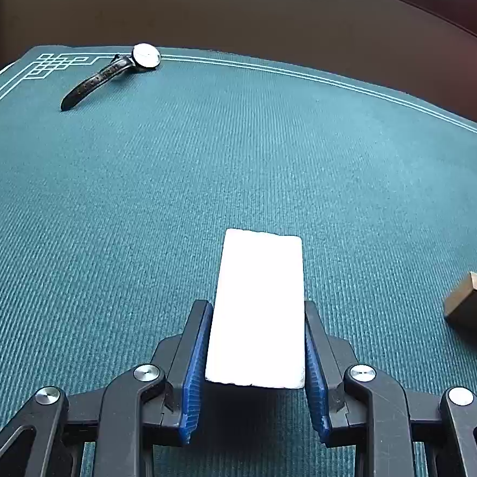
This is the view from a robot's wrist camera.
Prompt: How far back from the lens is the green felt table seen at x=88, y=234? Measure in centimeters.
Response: roughly 15.3 cm

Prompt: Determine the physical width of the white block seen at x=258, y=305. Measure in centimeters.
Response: roughly 2.9 cm

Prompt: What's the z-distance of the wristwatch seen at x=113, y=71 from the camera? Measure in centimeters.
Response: roughly 24.8 cm

